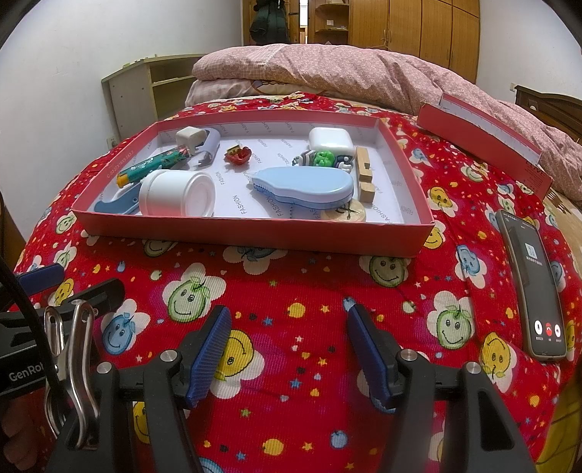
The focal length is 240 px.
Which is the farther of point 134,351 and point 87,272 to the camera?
point 87,272

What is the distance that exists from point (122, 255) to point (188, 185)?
0.268 feet

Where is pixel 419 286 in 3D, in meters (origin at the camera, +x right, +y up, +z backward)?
(0.081, -0.031, -0.130)

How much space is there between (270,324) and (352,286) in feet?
0.172

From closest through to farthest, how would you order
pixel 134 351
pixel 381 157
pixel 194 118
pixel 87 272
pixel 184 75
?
pixel 134 351 → pixel 87 272 → pixel 381 157 → pixel 194 118 → pixel 184 75

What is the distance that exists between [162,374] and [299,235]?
0.097 m

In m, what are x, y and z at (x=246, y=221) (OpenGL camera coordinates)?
(-0.024, 0.008, -0.125)

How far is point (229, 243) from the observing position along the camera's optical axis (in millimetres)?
145

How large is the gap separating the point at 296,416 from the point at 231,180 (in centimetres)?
18.0

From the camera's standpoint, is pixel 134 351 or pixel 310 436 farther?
pixel 134 351

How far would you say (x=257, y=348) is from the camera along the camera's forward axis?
10.8 centimetres

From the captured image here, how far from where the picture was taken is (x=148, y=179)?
0.137 m

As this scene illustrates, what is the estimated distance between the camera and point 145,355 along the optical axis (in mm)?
100

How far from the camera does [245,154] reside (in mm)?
207

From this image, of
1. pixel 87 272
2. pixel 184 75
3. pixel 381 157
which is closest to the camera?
pixel 87 272

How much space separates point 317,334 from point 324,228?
0.056 metres

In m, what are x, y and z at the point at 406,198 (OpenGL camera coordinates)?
(0.088, 0.030, -0.164)

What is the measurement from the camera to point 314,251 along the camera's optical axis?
0.489 feet

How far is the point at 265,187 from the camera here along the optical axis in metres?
0.171

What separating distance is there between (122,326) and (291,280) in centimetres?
11.0

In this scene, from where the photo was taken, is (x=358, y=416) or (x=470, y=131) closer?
(x=358, y=416)

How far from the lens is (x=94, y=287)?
98mm

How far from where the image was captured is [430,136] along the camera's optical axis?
1.136 feet
